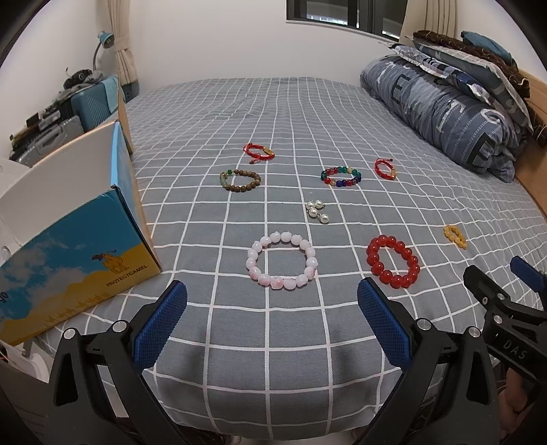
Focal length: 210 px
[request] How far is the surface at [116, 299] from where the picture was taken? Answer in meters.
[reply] ~0.168 m
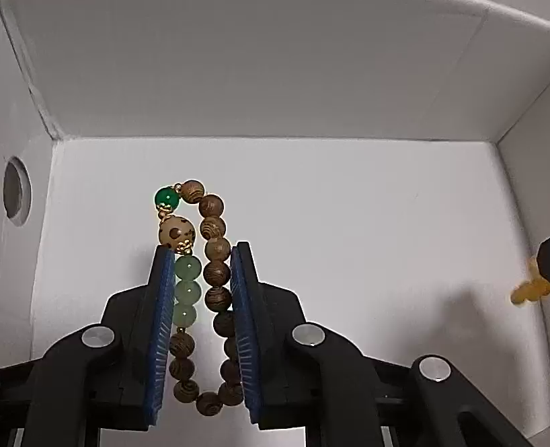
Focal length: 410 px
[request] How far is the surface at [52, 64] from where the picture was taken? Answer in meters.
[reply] ~0.168 m
